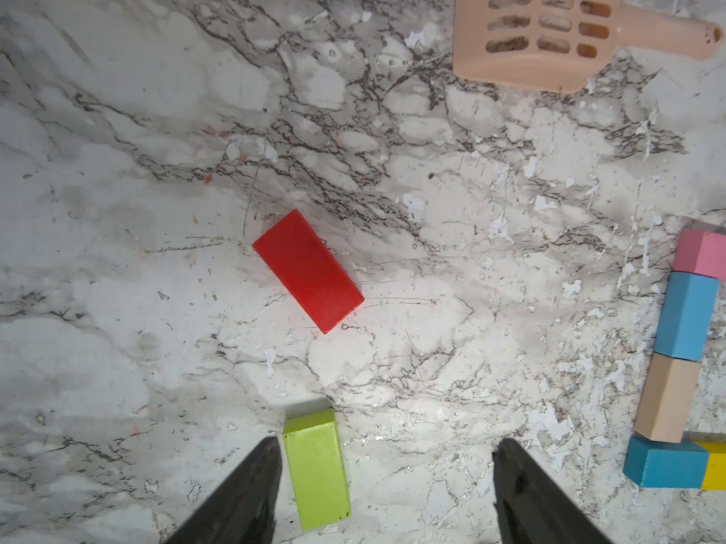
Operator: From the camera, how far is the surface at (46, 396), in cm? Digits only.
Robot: 17.7
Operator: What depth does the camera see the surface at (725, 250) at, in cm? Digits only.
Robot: 20.0
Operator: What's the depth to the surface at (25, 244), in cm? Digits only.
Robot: 16.9
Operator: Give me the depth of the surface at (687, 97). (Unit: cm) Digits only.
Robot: 20.2
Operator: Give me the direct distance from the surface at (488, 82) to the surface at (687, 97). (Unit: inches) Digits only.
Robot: 6.1
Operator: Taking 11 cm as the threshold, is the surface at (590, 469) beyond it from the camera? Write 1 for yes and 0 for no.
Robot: 1
